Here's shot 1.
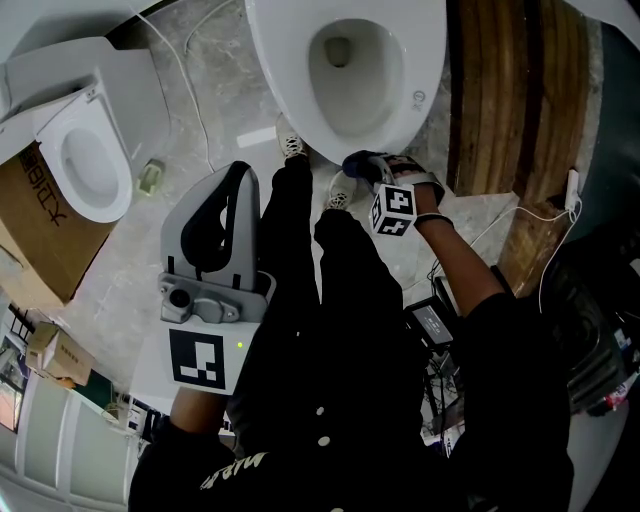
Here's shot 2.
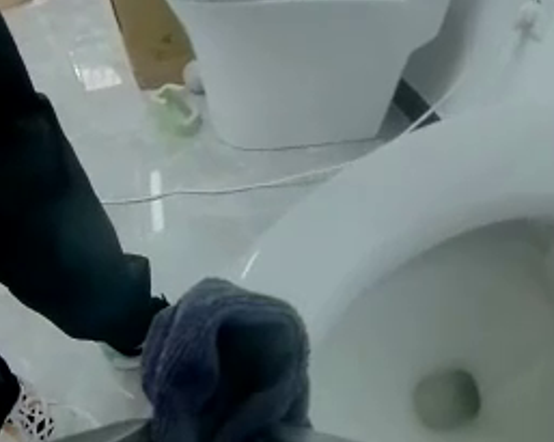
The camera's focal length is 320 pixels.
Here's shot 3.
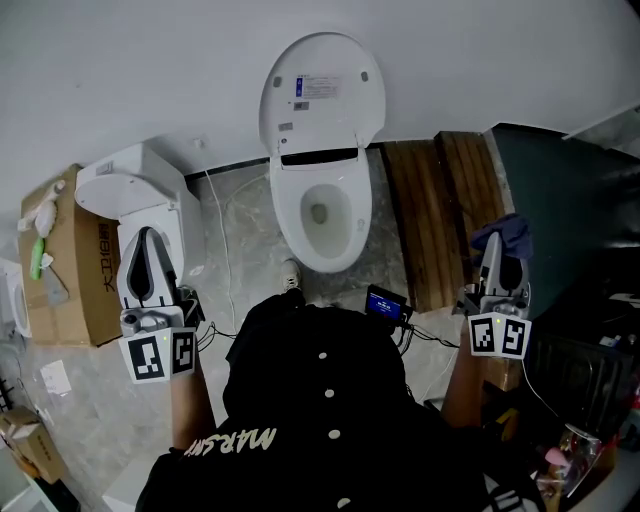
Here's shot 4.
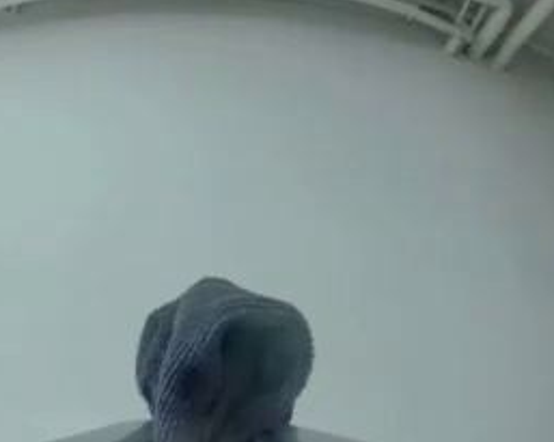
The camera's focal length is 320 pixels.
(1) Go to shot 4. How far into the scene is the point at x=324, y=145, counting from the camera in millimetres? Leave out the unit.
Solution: 934
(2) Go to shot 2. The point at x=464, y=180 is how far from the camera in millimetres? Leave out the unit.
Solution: 207
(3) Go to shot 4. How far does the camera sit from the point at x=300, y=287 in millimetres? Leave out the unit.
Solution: 725
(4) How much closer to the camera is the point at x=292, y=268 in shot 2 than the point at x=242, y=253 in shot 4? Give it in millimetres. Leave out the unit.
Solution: 564
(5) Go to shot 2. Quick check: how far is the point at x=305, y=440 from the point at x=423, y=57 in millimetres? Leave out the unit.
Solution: 1026
